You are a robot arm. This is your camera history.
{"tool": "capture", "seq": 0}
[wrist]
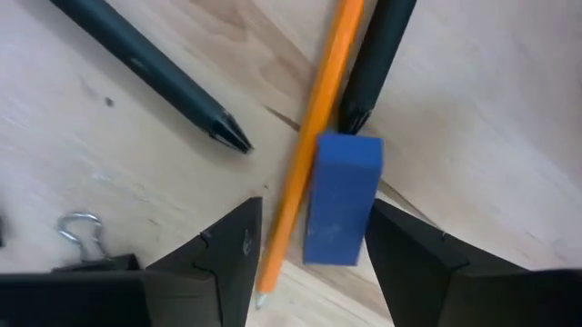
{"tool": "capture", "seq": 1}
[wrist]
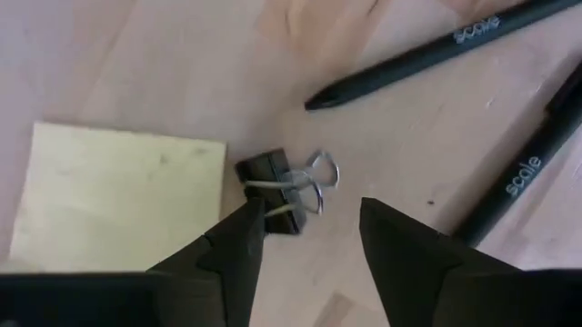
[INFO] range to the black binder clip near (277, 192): 121 mm.
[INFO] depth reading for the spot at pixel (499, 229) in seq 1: 136 mm.
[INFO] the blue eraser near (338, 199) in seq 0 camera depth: 93 mm.
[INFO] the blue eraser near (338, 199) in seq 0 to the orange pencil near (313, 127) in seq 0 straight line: 24 mm.
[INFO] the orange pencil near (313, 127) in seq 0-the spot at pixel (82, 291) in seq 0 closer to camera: The spot at pixel (82, 291) in seq 0.
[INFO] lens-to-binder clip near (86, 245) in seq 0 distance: 111 mm.
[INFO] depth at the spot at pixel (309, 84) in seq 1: 125 mm.
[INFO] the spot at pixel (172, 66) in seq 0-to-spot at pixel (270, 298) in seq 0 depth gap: 33 mm.
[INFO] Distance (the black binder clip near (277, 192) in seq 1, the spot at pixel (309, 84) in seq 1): 48 mm.
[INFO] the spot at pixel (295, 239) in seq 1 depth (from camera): 131 mm.
